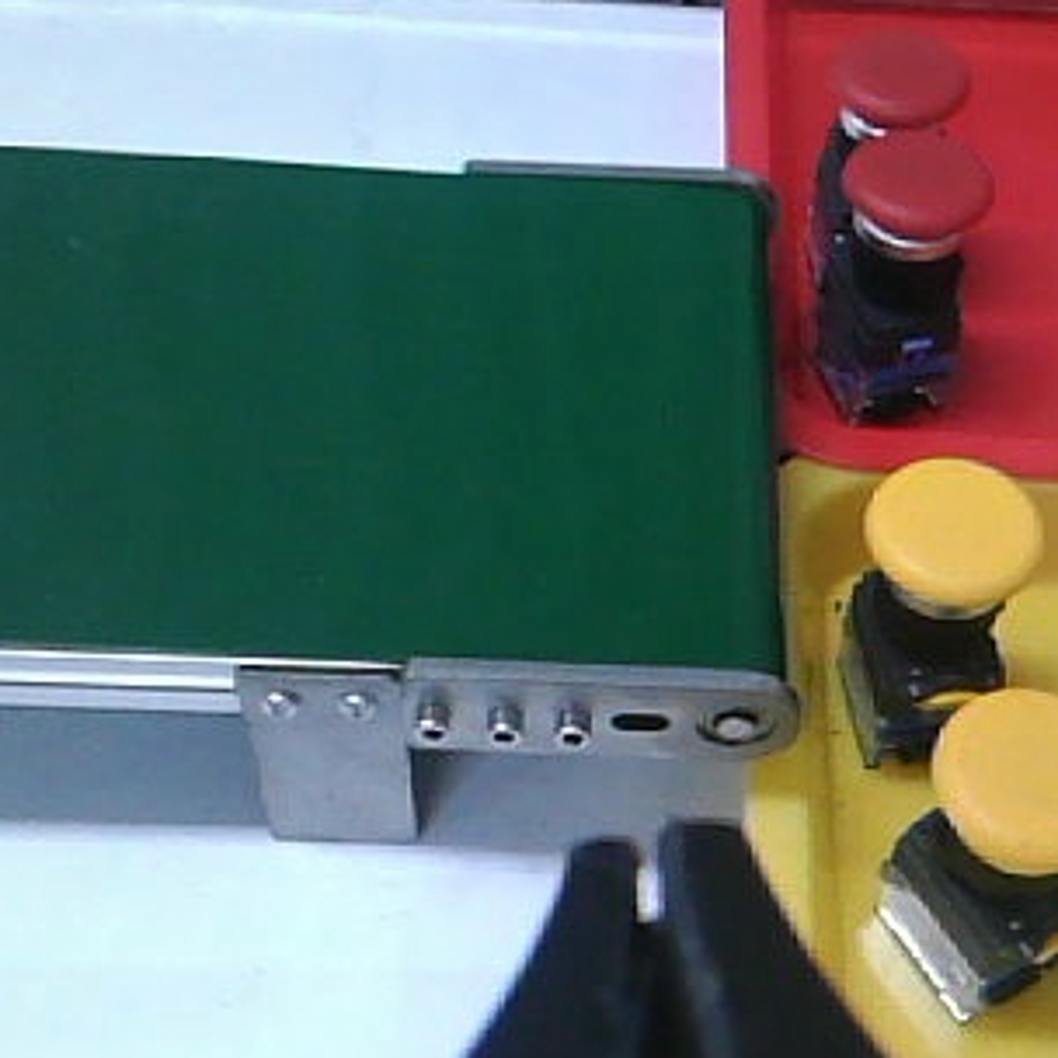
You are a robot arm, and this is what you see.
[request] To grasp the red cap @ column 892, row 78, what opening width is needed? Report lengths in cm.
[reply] 3.5 cm
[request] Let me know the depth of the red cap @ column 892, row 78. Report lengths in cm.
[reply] 44.8 cm
